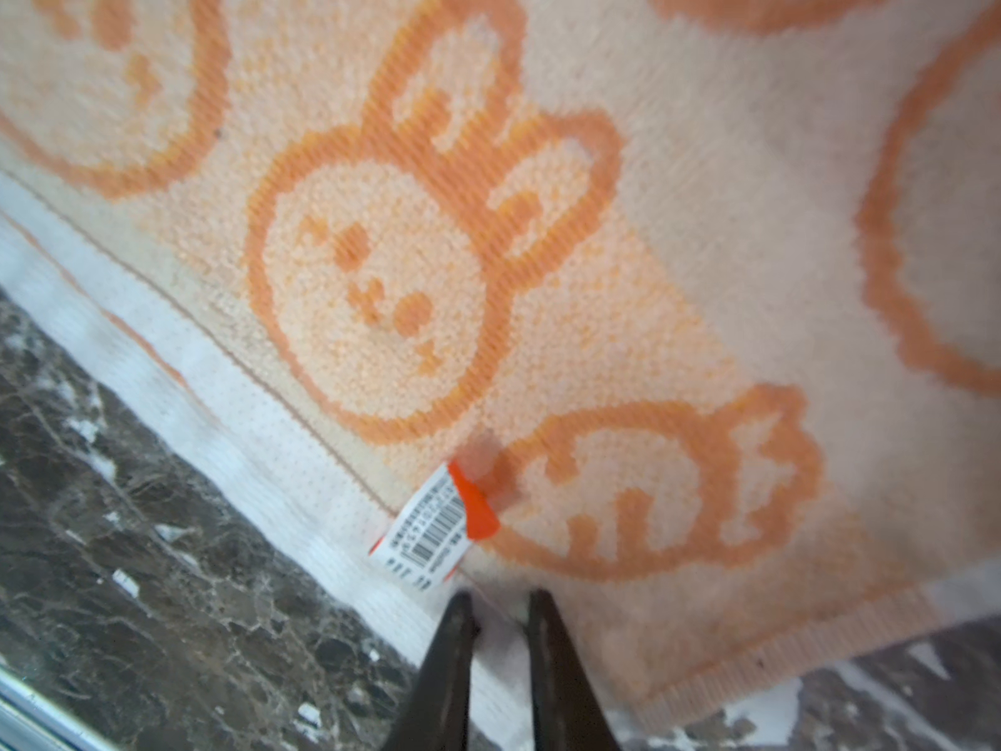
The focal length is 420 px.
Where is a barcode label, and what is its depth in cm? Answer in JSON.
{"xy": [423, 546], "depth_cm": 8.6}
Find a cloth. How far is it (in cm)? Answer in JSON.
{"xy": [685, 259], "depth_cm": 6.4}
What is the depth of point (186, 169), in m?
0.074
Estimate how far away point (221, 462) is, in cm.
9.6
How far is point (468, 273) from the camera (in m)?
0.070
